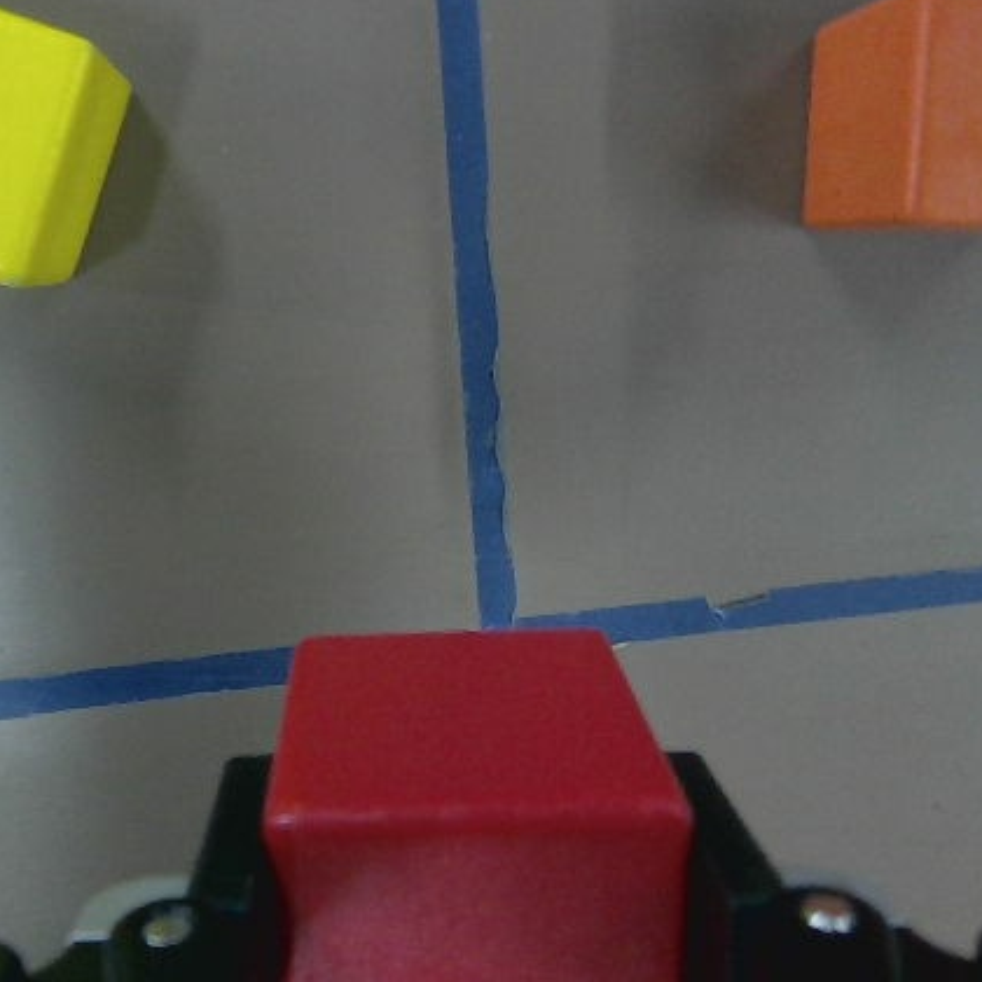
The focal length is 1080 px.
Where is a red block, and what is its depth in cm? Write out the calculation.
Location: (480, 817)
Endpoints: (267, 806), (686, 806)
Apparent size = 686 - 267 = 419 px
Real size ~ 5.0 cm
Distance from the camera = focal length * real size / apparent size = 1080 * 5.0 / 419 = 12.9 cm
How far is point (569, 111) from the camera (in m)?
0.260
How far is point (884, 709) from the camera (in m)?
0.286
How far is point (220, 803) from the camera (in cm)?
14.1
